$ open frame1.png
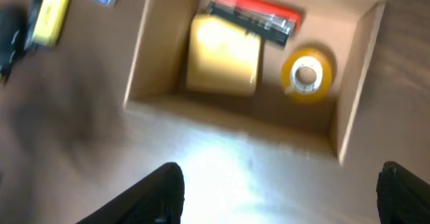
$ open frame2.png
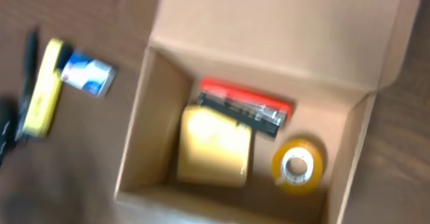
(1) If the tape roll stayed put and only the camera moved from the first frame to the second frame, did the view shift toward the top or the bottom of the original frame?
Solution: the top
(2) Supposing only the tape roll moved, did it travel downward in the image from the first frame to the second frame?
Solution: yes
